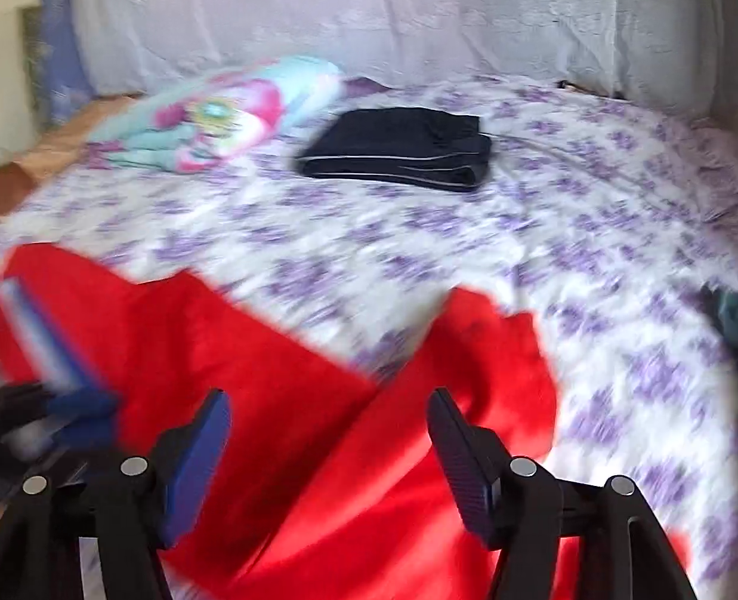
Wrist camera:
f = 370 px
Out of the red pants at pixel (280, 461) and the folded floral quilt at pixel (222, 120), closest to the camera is the red pants.
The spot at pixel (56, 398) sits 17.6 centimetres from the camera.
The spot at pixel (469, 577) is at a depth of 13.3 centimetres.
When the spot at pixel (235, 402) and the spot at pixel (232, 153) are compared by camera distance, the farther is the spot at pixel (232, 153).
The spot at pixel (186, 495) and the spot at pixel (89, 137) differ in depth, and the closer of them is the spot at pixel (186, 495).
